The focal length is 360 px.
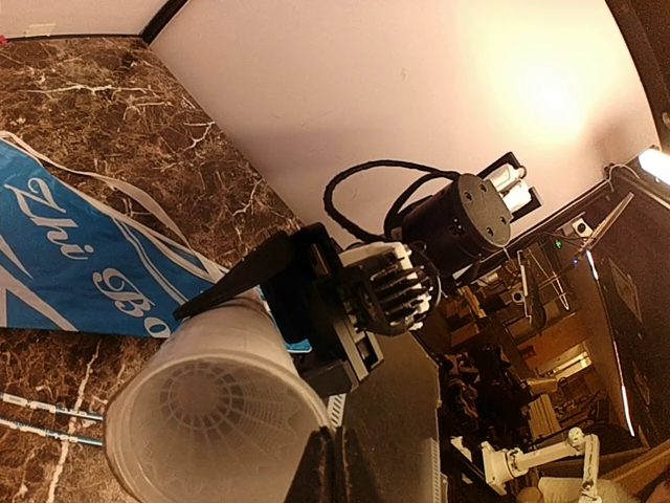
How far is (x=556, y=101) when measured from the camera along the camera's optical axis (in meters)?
0.68

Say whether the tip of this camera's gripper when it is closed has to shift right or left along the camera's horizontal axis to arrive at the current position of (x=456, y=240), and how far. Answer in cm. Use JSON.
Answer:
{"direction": "right", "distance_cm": 8.2}

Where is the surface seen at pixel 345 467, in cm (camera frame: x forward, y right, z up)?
(7.1, 0.4, -4.8)

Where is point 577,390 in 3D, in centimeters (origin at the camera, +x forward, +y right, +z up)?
(357.1, 319.1, -174.0)

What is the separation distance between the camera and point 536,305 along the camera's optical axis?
856 millimetres

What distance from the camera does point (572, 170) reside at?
2.439ft

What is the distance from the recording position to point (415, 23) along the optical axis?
659 millimetres

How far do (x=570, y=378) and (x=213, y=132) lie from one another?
4.83 metres

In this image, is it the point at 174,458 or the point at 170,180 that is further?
the point at 170,180

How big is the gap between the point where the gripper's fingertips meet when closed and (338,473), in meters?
0.02

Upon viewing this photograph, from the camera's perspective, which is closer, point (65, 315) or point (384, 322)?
point (384, 322)

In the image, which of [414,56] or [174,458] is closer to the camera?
[174,458]

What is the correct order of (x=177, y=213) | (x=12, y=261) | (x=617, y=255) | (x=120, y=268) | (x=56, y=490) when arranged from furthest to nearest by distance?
(x=617, y=255) > (x=177, y=213) > (x=120, y=268) > (x=12, y=261) > (x=56, y=490)

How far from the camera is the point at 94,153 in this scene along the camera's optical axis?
423mm

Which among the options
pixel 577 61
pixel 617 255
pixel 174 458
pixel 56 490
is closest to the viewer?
pixel 174 458

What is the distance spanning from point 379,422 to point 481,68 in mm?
779

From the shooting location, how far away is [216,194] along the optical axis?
0.62 m

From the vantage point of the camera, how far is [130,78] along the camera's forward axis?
569 millimetres

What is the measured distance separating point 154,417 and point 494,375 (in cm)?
385.7

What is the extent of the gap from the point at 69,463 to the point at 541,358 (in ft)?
16.07

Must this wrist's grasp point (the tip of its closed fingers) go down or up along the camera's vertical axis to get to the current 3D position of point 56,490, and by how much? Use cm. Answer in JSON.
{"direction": "down", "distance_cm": 14.3}

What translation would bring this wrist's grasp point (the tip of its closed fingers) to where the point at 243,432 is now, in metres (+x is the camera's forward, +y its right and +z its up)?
(0.019, -0.031, -0.007)

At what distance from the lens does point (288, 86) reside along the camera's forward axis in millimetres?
770

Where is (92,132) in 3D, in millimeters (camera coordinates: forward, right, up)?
(435, -346, 178)

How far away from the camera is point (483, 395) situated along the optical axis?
3.20m

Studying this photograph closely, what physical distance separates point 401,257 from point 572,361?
4.94 m

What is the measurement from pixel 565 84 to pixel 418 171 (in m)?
0.43
